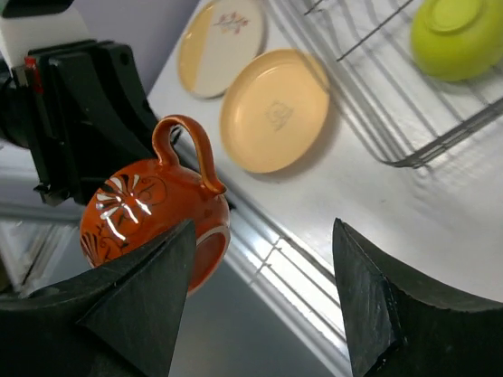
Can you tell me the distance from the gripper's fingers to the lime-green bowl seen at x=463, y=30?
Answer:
0.335 m
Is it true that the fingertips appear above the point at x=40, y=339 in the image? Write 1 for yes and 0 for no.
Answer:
1
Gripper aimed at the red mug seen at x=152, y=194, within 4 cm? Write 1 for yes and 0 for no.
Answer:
0
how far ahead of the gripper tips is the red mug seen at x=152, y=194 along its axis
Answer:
0.027 m
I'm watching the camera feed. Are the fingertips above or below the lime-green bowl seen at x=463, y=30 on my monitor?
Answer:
below
